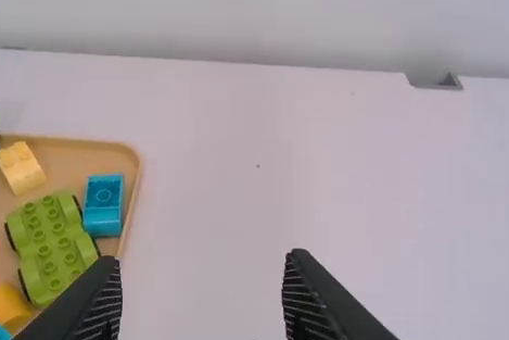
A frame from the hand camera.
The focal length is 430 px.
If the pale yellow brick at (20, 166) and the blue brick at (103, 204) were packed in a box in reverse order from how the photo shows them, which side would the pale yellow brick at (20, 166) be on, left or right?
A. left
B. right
B
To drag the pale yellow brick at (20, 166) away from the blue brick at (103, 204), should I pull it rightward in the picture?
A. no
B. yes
A
